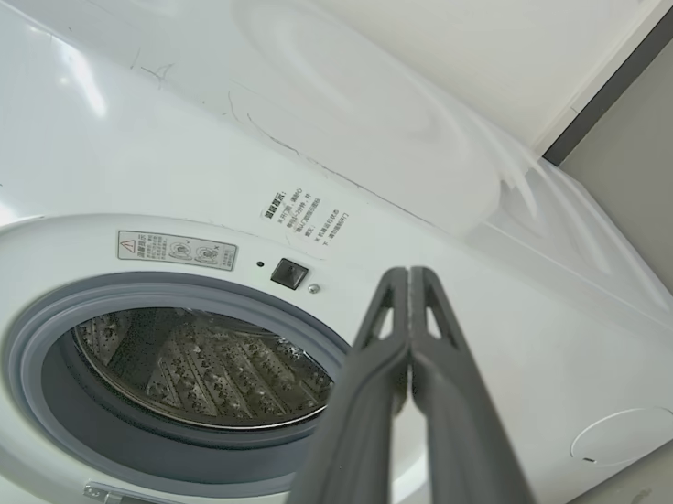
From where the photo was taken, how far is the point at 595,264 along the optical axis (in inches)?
17.11

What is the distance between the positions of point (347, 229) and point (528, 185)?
13.60 inches

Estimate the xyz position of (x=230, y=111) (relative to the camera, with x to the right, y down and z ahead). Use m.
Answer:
(-0.059, -0.080, 0.268)

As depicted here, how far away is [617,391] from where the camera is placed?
0.39m

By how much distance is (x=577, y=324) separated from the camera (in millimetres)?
339

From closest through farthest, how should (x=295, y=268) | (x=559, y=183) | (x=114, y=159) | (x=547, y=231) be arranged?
(x=114, y=159) → (x=295, y=268) → (x=547, y=231) → (x=559, y=183)

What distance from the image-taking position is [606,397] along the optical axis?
1.288 feet

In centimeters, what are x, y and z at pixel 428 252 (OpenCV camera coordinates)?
(6.3, 0.0, 30.4)

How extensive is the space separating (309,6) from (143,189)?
0.45 metres

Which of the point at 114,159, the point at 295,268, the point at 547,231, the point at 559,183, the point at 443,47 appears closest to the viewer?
the point at 114,159

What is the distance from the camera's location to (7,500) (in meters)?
0.55

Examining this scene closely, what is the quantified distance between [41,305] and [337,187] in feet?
0.86

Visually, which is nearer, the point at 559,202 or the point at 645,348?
the point at 645,348

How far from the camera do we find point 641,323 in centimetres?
36.9

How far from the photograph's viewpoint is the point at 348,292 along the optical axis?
353 mm

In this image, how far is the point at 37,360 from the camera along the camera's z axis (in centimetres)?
42.0

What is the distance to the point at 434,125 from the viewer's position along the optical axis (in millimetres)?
505

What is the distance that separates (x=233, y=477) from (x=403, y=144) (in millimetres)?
432

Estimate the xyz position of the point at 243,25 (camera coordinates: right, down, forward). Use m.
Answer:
(-0.080, -0.198, 0.406)

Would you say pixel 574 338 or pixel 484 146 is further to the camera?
pixel 484 146

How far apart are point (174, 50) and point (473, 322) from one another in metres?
0.28

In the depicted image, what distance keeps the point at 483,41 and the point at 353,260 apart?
2.085 feet

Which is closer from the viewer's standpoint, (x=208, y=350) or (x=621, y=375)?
(x=621, y=375)
